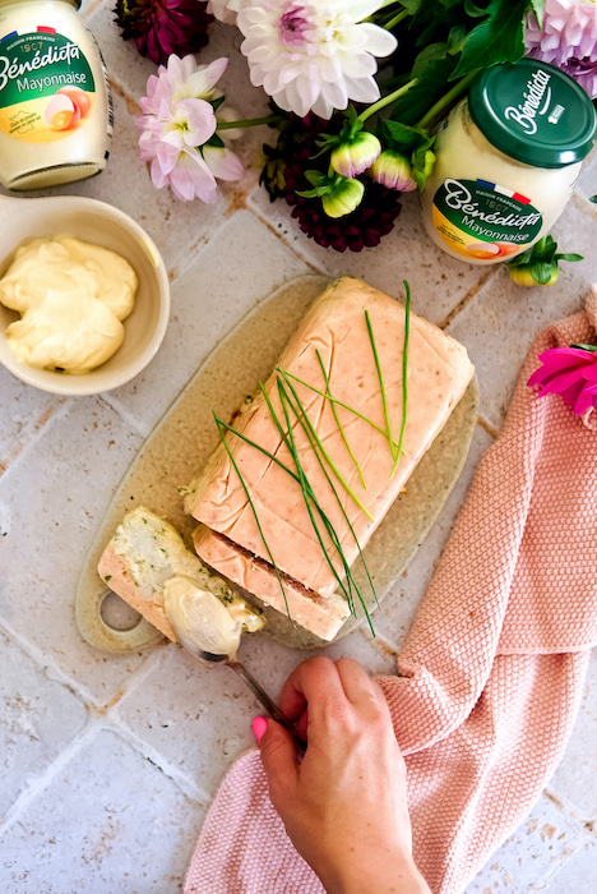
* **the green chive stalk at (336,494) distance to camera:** 574 millimetres
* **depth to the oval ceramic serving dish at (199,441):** 626 millimetres
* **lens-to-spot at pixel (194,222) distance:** 624 millimetres
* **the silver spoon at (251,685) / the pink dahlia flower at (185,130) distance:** 356 millimetres
